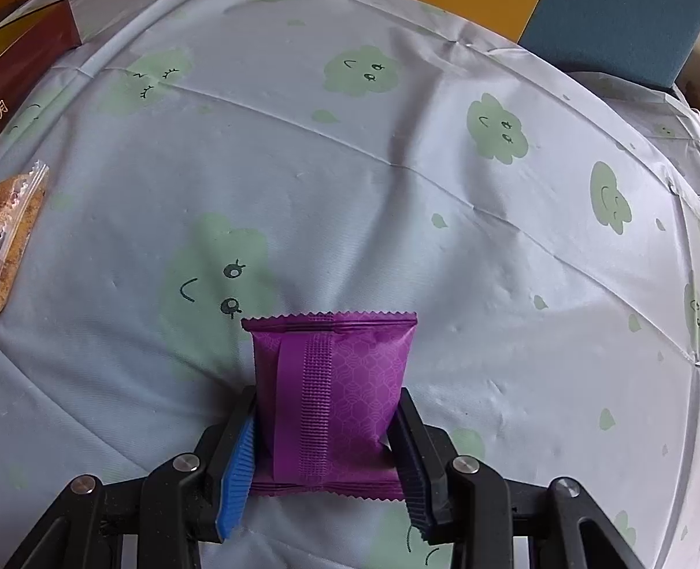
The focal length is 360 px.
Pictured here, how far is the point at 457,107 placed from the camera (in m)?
0.19

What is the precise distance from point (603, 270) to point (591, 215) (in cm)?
3.8

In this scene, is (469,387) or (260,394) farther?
(469,387)

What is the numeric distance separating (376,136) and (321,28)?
120 mm

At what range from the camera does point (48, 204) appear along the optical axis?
0.411 feet

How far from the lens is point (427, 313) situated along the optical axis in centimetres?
13.9

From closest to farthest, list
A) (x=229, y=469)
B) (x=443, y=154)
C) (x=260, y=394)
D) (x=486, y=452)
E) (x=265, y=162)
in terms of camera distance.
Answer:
(x=229, y=469)
(x=260, y=394)
(x=486, y=452)
(x=265, y=162)
(x=443, y=154)

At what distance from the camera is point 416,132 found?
0.18 m

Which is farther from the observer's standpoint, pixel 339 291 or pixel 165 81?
pixel 165 81

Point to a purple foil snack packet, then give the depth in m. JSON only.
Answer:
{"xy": [333, 390], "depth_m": 0.094}

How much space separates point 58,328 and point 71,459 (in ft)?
0.18

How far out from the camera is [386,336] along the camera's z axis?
10.3 cm

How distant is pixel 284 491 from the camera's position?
9.8cm

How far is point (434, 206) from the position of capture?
0.526 feet

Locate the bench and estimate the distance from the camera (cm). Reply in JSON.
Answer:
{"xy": [449, 257], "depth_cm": 15.1}

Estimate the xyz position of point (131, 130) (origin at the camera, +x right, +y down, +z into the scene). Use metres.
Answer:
(-0.113, -0.083, 0.149)

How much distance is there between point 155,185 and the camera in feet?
0.46

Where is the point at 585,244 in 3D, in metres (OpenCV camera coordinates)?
(0.137, -0.024, 0.173)

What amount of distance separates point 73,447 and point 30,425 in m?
0.03
